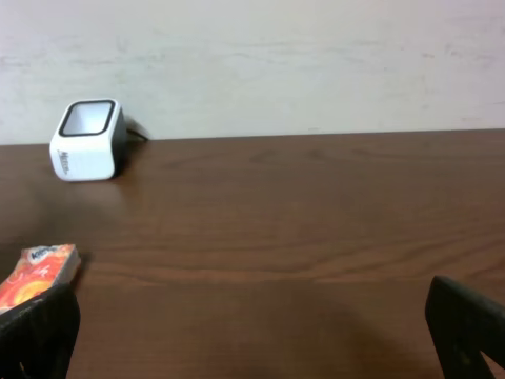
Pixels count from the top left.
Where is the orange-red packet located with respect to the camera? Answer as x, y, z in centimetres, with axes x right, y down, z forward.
(-18.0, 6.9, 30.6)
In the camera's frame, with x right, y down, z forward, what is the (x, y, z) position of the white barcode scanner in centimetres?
(-22.0, -7.1, 47.5)
